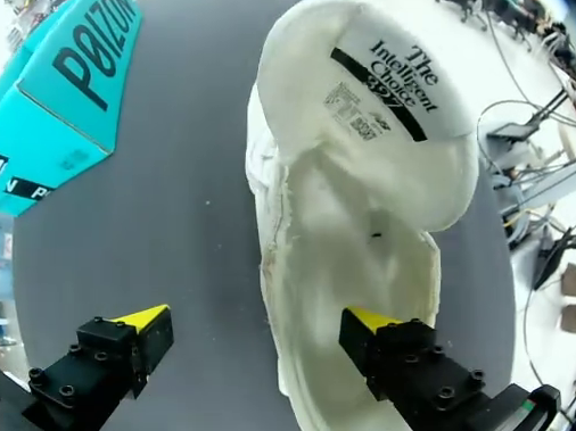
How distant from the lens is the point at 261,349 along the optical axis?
170mm

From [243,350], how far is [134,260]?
0.13 m

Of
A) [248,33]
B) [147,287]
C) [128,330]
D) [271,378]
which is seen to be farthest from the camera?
[248,33]

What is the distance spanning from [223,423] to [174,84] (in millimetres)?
372

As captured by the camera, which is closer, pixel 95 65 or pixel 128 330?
pixel 128 330

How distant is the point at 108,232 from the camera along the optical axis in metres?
0.20

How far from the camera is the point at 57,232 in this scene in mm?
201

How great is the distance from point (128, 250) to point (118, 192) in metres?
0.07

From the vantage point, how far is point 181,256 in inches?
7.46

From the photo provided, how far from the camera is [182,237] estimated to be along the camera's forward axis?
0.19 meters

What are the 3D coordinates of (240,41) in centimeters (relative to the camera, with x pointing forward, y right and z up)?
(25.1, -5.4, 23.0)

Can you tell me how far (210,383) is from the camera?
162 millimetres

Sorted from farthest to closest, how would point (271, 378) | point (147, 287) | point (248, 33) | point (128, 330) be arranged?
point (248, 33) > point (147, 287) > point (271, 378) > point (128, 330)

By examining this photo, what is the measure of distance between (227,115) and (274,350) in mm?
221

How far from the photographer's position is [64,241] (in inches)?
7.78

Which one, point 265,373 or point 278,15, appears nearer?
point 265,373

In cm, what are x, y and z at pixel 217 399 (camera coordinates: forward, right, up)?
(15.8, -5.6, -16.2)

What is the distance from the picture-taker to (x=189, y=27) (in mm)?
272

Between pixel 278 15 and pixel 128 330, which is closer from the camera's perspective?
pixel 128 330

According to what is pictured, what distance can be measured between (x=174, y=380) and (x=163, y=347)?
0.13 m

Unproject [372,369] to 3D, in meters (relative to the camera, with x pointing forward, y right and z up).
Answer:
(0.068, 0.031, -0.053)

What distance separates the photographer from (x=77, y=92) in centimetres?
15.3

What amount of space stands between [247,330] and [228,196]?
0.372ft
